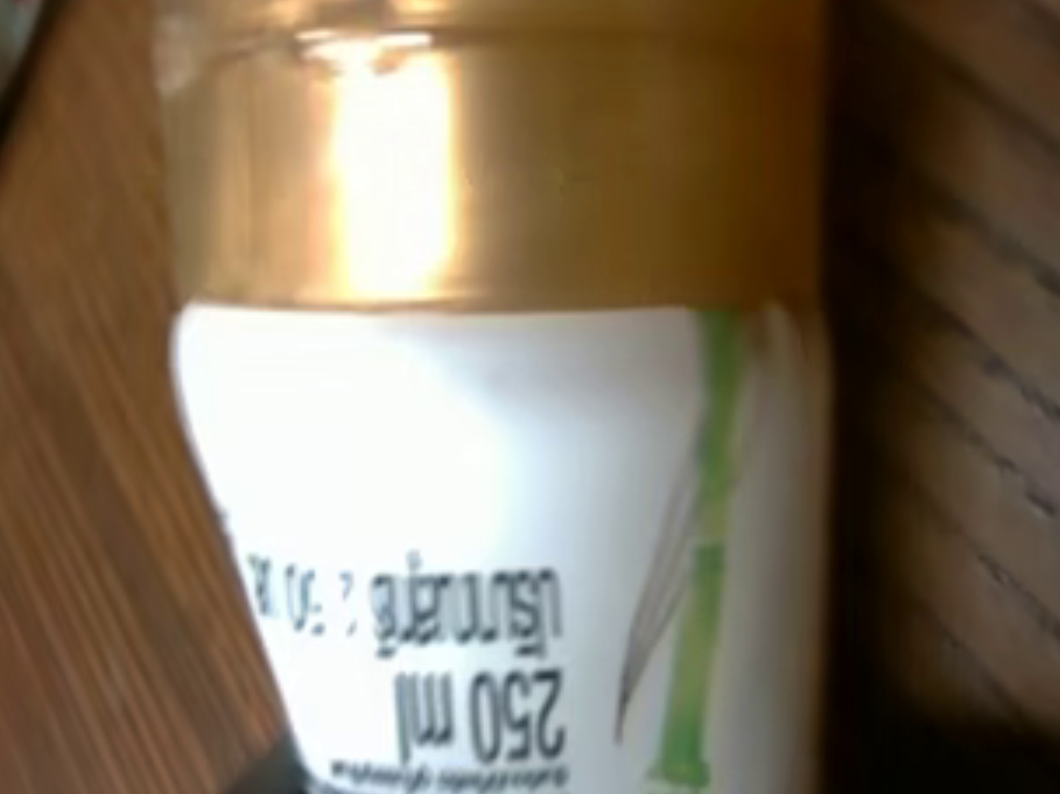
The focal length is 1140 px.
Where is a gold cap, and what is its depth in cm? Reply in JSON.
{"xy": [484, 54], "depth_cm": 6.5}
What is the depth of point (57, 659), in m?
0.17
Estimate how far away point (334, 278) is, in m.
0.07
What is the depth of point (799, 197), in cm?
7.6
